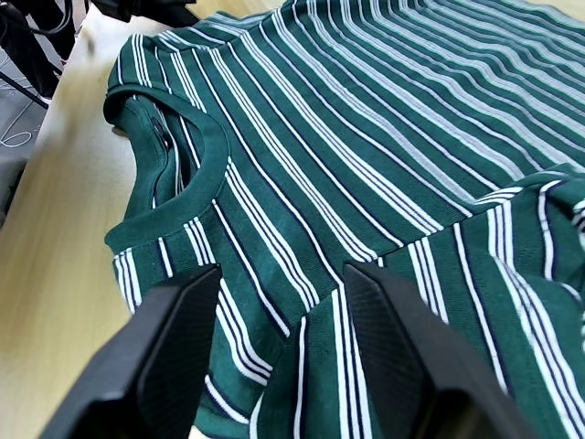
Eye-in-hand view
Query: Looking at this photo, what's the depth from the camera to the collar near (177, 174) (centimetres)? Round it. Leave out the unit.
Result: 19
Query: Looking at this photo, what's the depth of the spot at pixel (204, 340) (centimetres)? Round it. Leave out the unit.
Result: 8
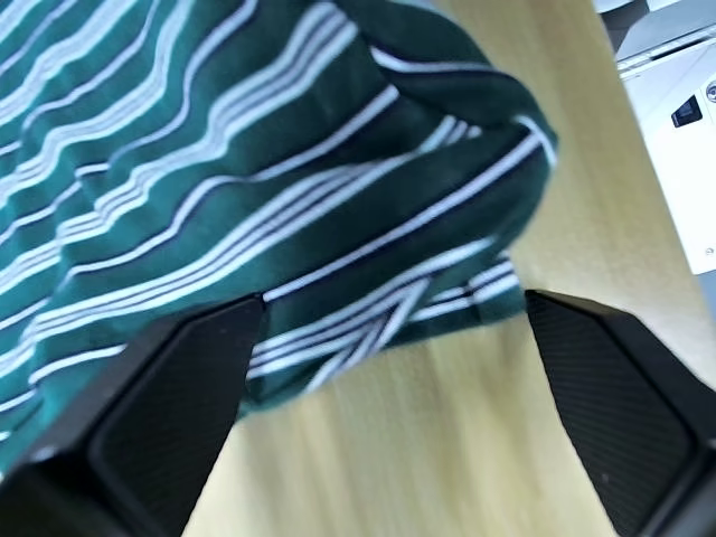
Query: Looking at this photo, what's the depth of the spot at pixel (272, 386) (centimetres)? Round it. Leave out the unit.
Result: 12
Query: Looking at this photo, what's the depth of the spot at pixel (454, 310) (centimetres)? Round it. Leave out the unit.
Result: 10
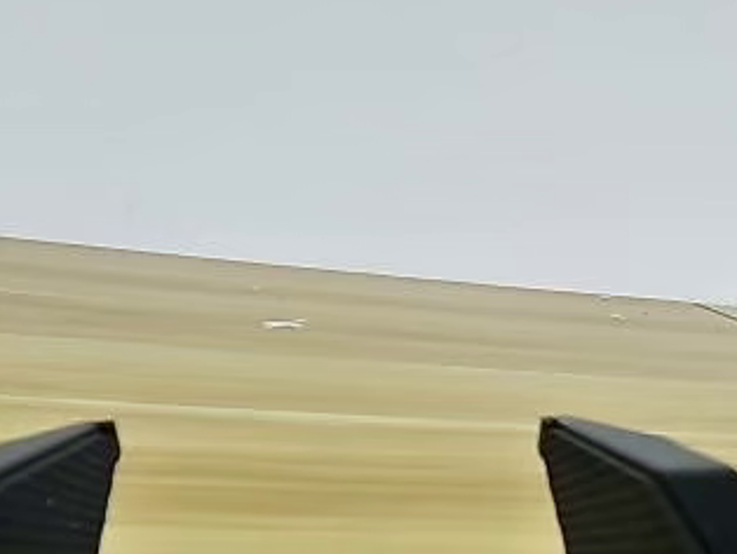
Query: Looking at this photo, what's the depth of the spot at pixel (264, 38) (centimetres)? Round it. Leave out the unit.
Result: 61
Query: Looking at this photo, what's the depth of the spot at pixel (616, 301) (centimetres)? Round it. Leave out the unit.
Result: 79
